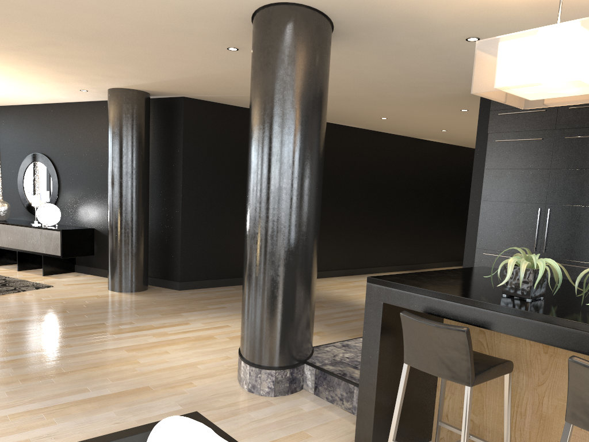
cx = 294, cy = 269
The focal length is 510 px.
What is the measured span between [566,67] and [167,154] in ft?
19.5

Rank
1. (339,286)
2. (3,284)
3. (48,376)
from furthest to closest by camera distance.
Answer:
(339,286), (3,284), (48,376)

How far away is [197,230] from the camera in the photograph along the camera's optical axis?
7.47 m

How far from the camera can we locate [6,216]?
8645 millimetres

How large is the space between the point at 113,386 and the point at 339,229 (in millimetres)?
6150

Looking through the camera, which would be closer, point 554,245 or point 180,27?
point 180,27

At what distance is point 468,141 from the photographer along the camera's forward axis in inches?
410

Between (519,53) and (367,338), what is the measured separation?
1.59m

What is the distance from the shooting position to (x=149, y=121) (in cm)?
703

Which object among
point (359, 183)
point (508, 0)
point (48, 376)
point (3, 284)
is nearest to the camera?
point (508, 0)

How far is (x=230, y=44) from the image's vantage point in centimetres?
440

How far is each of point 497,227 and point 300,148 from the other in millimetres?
2901

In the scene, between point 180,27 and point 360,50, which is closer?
point 180,27

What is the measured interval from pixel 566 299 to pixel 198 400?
2.45 meters

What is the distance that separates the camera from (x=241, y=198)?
7.87 m

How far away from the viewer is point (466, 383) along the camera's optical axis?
229cm

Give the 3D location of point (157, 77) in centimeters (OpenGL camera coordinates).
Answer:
(-159, 223, -589)

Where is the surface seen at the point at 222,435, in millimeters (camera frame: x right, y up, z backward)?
(-223, -512, -1569)

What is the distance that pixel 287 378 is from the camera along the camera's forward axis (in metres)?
3.77

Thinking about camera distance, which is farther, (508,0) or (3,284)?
(3,284)

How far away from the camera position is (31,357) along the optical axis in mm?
4322

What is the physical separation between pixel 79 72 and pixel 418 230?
727 centimetres

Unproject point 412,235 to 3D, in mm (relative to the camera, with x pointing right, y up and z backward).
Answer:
(2479, 716, -10701)
